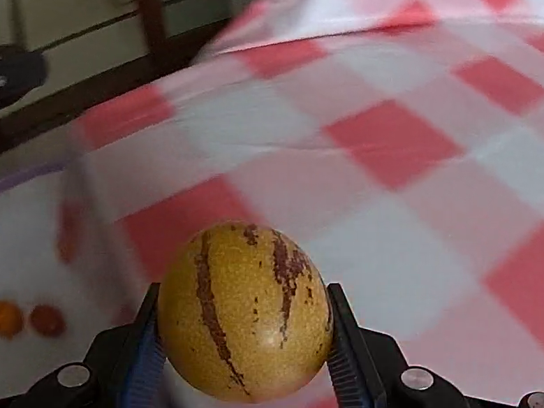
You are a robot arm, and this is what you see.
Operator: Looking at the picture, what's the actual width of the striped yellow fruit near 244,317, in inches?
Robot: About 1.6 inches across.
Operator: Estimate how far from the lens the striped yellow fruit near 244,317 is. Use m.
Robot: That's 0.088 meters.
